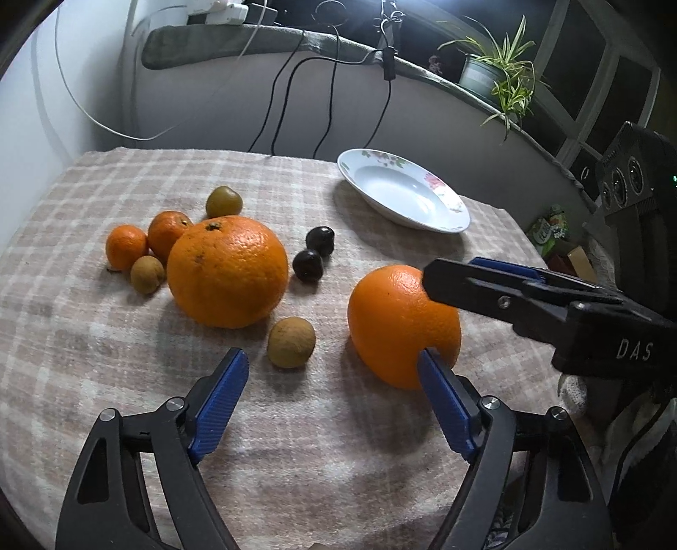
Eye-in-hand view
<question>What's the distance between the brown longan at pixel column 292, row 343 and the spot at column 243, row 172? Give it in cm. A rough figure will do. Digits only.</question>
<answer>23</answer>
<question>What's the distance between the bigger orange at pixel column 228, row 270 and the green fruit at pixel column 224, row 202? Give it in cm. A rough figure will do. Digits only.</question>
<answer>11</answer>
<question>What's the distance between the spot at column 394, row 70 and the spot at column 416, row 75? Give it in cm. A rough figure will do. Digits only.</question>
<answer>6</answer>
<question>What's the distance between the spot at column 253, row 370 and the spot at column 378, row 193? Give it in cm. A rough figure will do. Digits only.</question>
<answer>25</answer>
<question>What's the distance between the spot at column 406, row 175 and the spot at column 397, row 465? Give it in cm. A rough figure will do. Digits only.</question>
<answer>35</answer>
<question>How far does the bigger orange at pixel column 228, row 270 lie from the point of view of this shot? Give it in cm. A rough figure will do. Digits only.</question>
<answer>12</answer>
